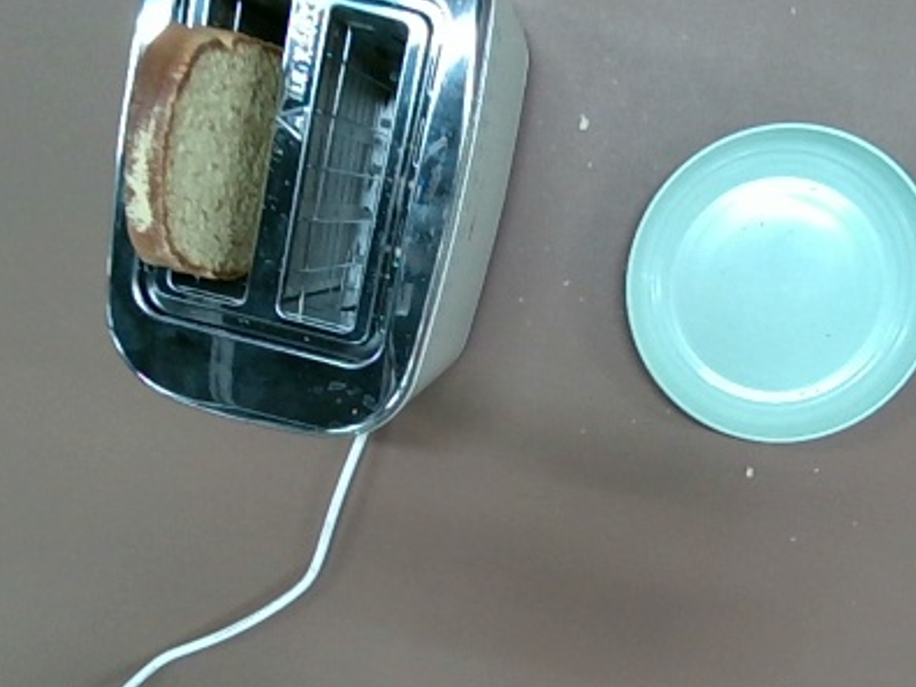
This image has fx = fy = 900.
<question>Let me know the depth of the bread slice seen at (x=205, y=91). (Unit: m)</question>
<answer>0.367</answer>
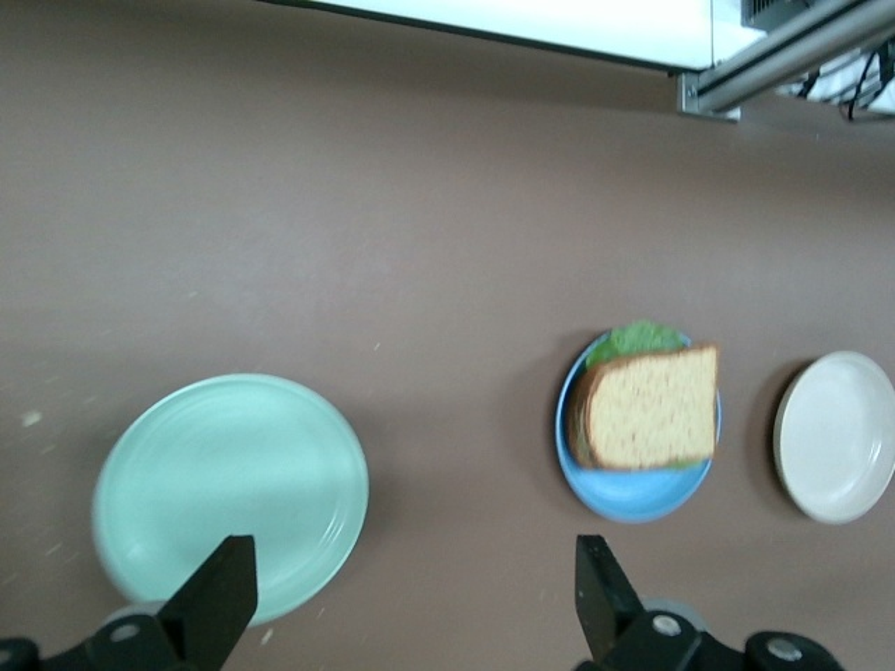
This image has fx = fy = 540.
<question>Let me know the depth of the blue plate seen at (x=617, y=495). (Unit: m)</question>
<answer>0.553</answer>
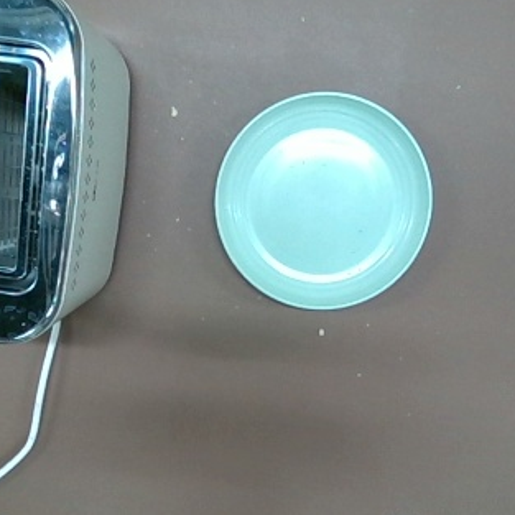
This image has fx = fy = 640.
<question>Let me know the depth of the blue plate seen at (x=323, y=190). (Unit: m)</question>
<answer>0.598</answer>
